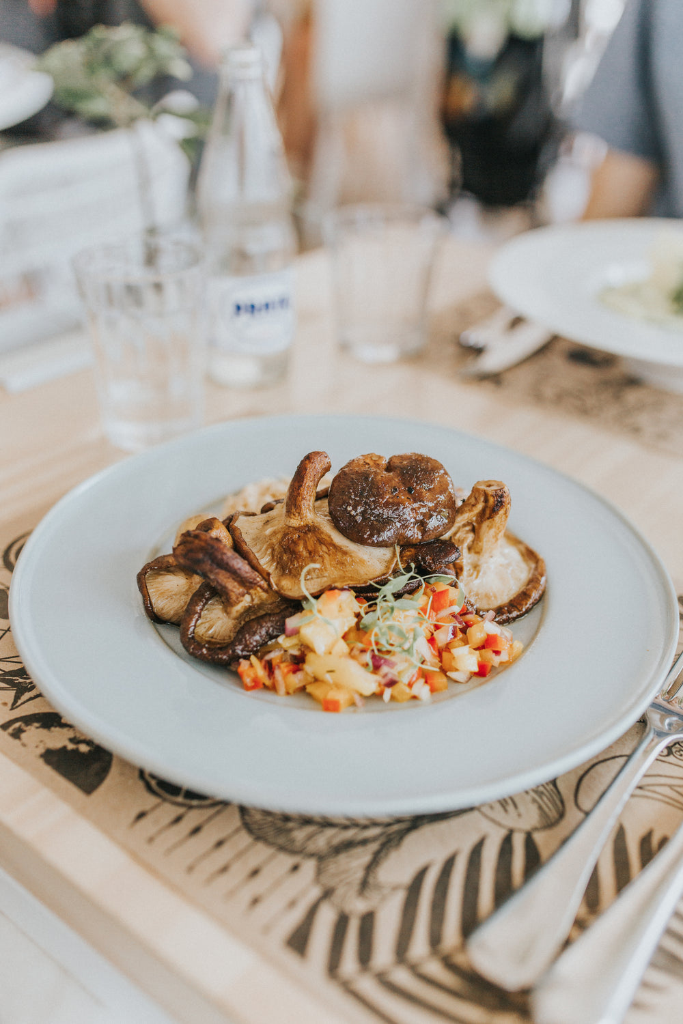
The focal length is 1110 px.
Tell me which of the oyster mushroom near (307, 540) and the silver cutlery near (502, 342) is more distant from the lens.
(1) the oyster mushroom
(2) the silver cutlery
(2)
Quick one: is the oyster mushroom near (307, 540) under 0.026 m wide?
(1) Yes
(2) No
(2)
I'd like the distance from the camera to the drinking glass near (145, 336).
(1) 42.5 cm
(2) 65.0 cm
(2)
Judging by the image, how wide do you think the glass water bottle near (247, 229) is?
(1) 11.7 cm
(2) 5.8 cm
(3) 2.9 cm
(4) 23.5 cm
(2)
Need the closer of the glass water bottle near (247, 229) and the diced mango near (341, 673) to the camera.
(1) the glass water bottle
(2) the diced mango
(2)
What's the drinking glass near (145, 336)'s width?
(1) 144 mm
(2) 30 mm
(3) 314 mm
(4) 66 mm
(4)
